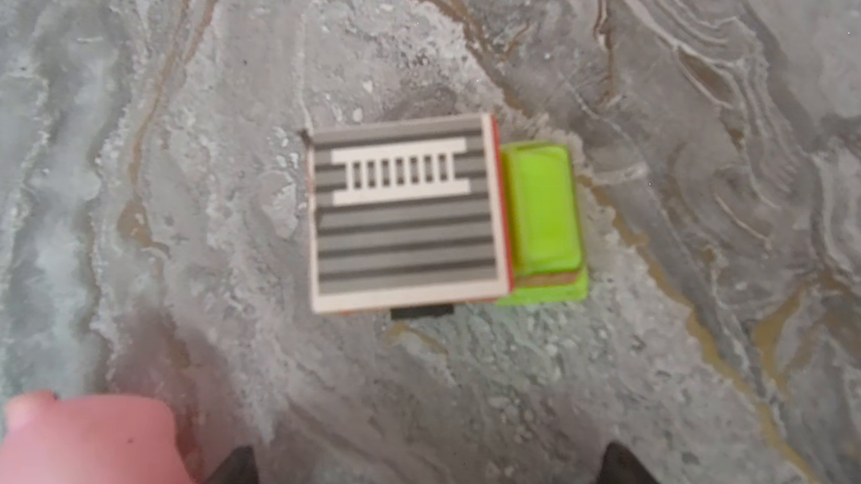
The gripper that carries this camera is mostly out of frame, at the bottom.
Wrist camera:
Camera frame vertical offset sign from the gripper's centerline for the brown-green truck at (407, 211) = up
